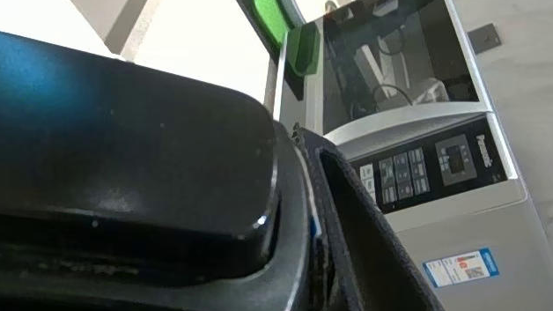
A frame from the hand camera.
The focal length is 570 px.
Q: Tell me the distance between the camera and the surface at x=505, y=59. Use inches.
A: ~49.9 inches
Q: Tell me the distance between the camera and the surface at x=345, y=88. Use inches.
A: ~31.4 inches
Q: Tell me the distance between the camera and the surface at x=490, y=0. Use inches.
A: ~56.7 inches
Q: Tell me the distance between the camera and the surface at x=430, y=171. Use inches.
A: ~23.5 inches
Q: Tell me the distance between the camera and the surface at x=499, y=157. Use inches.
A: ~22.4 inches
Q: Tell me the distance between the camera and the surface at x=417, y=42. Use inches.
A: ~30.8 inches
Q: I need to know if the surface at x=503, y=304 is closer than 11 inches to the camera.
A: no
